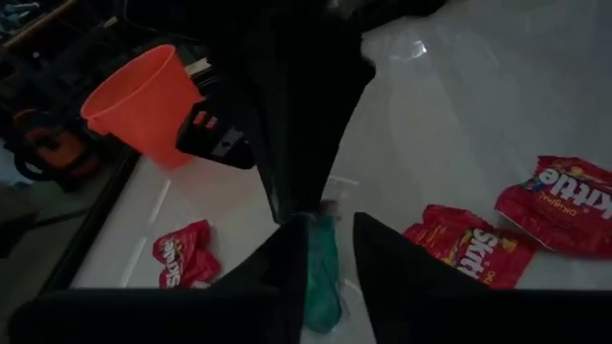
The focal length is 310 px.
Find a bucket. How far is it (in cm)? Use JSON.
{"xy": [137, 108], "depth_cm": 36.2}
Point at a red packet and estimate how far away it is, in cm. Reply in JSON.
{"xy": [557, 205], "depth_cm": 17.9}
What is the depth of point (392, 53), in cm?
39.9
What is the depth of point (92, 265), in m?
0.37
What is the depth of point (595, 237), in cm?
17.1
